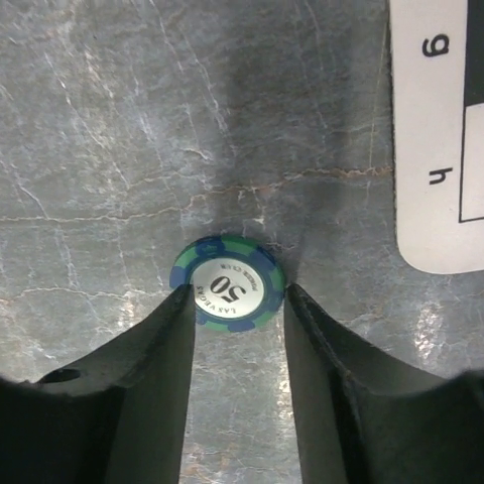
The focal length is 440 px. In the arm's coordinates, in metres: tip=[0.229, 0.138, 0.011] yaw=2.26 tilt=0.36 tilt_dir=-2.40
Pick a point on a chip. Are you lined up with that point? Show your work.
Chip: at (232, 271)
Spot straight below the gripper: (239, 291)
Error right in the picture ≈ -0.002 m
Error up in the picture ≈ 0.008 m
Picture right, in the arm's axes = (cos(yaw), sin(yaw)) = (cos(2.26), sin(2.26)) = (-0.636, 0.772)
Picture up, in the arm's axes = (-sin(yaw), cos(yaw)) = (-0.772, -0.636)
Move = error right * picture right + error up * picture up = -0.002 * (-0.636, 0.772) + 0.008 * (-0.772, -0.636) = (-0.005, -0.007) m
Goal = tip + move = (0.229, 0.138) + (-0.005, -0.007) = (0.224, 0.131) m
Distance to move = sqrt((-0.005)^2 + (-0.007)^2) = 0.009 m
Lined up (within 0.02 m)? 0.009 < 0.02, so yes
